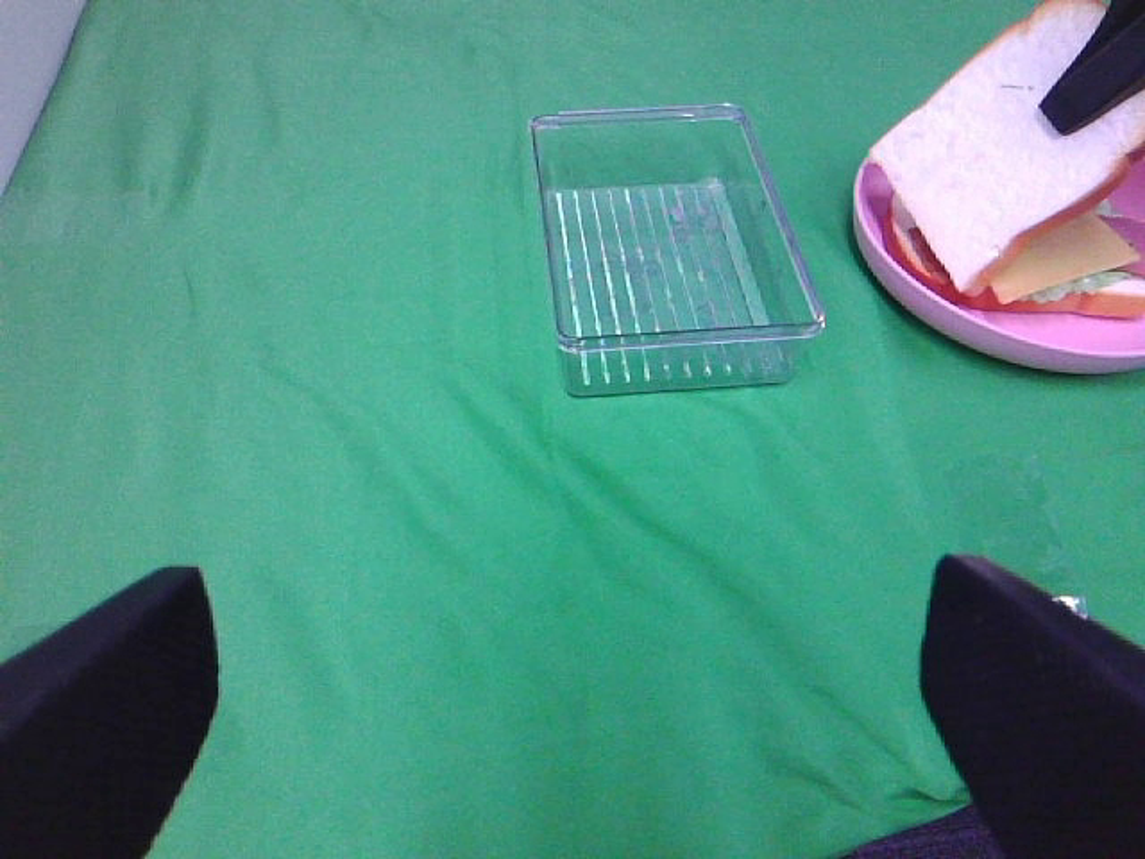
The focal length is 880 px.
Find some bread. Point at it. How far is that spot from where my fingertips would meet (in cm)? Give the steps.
Where the fingertips would meet: at (568, 622), depth ≈ 12.1 cm
Bread: at (984, 174), depth ≈ 46.2 cm
Forward = object depth - fingertip depth = 46.2 - 12.1 = 34.1 cm
Right of the fingertips ≈ 21.6 cm
Down from the fingertips ≈ -14.4 cm
Total distance = √(forward² + right² + down²) = √(34.1² + 21.6² + (-14.4)²) = 42.9 cm
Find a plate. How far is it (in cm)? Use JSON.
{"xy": [1043, 340], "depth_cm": 45.6}
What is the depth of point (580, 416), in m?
0.453
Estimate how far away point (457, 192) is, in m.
0.565
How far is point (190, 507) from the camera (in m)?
0.412
